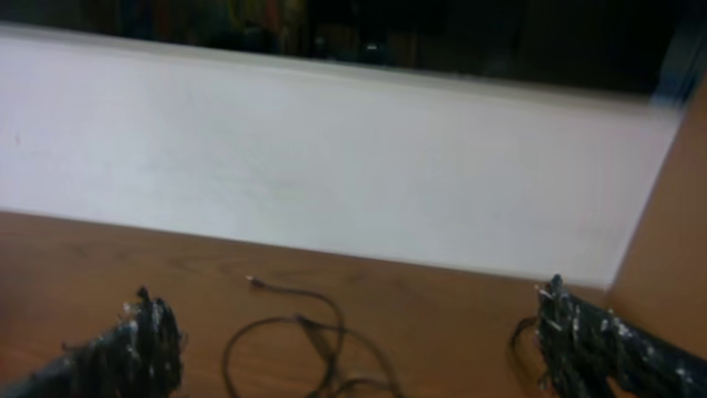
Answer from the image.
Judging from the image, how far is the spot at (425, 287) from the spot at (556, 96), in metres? Approximately 0.425 m.
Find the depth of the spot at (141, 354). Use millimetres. Roughly 76 mm.
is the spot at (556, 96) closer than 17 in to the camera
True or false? False.
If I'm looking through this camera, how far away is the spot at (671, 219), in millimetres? The spot at (671, 219) sits about 651 mm away.
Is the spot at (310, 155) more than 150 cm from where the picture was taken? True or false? False.
